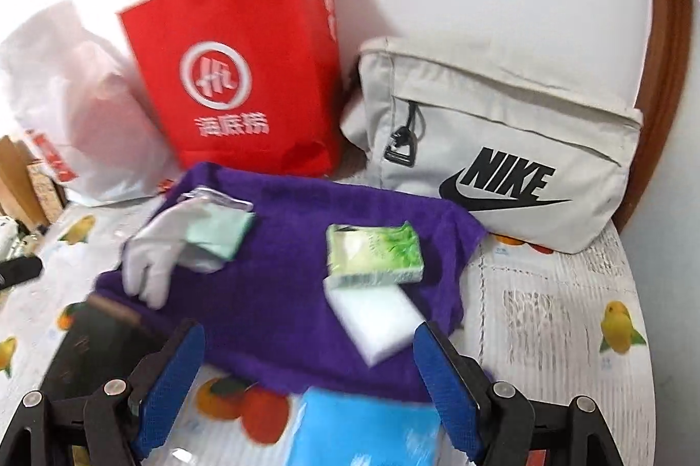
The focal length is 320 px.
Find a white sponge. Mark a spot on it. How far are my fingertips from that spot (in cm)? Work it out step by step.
Where the fingertips would meet: pixel (312, 326), depth ~ 12.9 cm
White sponge: pixel (378, 317), depth ~ 23.1 cm
Ahead = object depth - fingertip depth = 23.1 - 12.9 = 10.2 cm
Right of the fingertips ~ 5.1 cm
Down from the fingertips ~ 2.3 cm
Total distance = sqrt(ahead**2 + right**2 + down**2) = sqrt(10.2**2 + 5.1**2 + 2.3**2) = 11.6 cm
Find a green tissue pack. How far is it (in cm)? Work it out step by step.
Position in the image: (364, 255)
Edge pixels: (327, 256), (420, 253)
Apparent span = sqrt((420 - 327)**2 + (256 - 253)**2) = 93 px
Physical span ~ 7.5 cm
Distance from the camera = focal length * physical span / apparent span = 320 * 7.5 / 93 = 25.8 cm
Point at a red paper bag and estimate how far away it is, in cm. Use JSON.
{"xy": [235, 51], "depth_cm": 27.9}
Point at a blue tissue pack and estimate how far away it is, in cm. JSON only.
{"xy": [361, 459], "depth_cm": 14.5}
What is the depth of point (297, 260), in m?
0.32
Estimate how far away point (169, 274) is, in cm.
32.0
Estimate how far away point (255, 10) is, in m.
0.24
